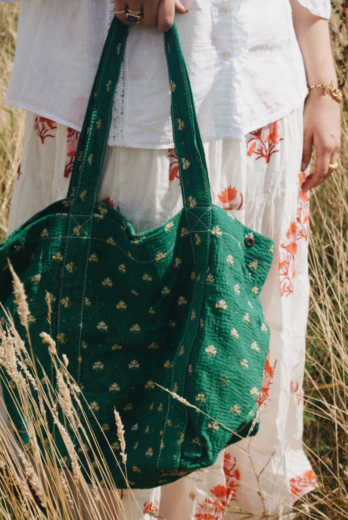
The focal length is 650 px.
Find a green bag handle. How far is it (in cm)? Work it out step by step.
Location: (104, 116)
Edges: (90, 216), (127, 27)
Apparent size = √((127 − 90)² + (216 − 27)²) = 193 px
Actual size ≈ 29.6 cm
Distance from the camera = focal length × actual size ÷ apparent size = 650 × 29.6 ÷ 193 = 99.7 cm
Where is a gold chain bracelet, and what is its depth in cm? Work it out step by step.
Location: (328, 89)
Edges: (308, 87), (341, 95)
Apparent size = √((341 − 308)² + (95 − 87)²) = 34 px
Actual size ≈ 6.0 cm
Distance from the camera = focal length × actual size ÷ apparent size = 650 × 6.0 ÷ 34 = 114.7 cm
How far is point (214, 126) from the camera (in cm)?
102.1
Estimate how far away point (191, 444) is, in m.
0.963
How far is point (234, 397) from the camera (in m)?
0.978
